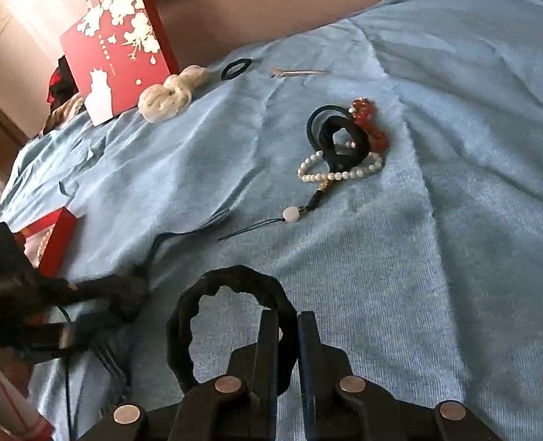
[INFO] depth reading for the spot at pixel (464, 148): 21.0 cm
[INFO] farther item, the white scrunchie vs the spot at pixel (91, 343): the white scrunchie
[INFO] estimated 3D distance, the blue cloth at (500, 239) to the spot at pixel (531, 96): 16.3 cm
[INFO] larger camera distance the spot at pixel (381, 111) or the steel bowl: can't see any steel bowl
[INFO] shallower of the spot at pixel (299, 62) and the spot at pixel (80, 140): the spot at pixel (299, 62)
